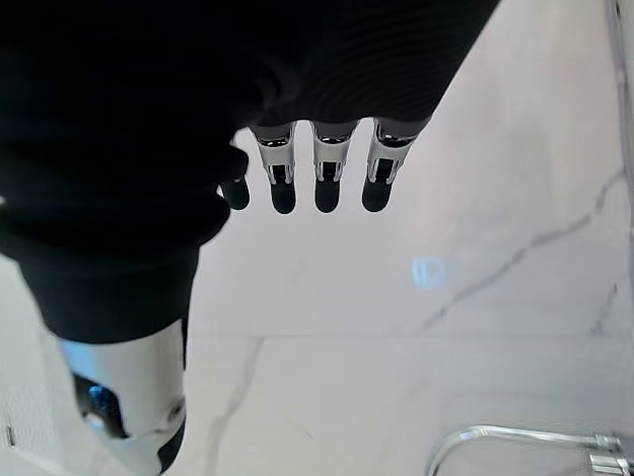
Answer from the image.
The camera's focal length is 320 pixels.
[request] Determine whether the spot at pixel [418, 13] is positioned at a distance of less than 20 cm from the camera.
A) Yes
B) No
[reply] A) Yes
[request] For this image, determine the depth of the spot at pixel [544, 258].
A) 80 cm
B) 49 cm
[reply] B) 49 cm
[request] Along the viewing direction, how far away is the spot at pixel [227, 238]?
A) 57 cm
B) 12 cm
C) 26 cm
D) 124 cm
[reply] A) 57 cm
[request] At what distance from the camera does the spot at pixel [540, 174] appear?
A) 23 cm
B) 50 cm
[reply] B) 50 cm
[request] If I'm looking through this camera, how far away is the spot at pixel [379, 34]?
A) 13 cm
B) 7 cm
C) 2 cm
D) 4 cm
[reply] B) 7 cm
[request] The spot at pixel [289, 159] — depth?
A) 8 cm
B) 3 cm
C) 17 cm
D) 2 cm
[reply] C) 17 cm
[request] Estimate the distance from the camera to the spot at pixel [298, 221].
A) 54 cm
B) 34 cm
C) 13 cm
D) 21 cm
[reply] A) 54 cm
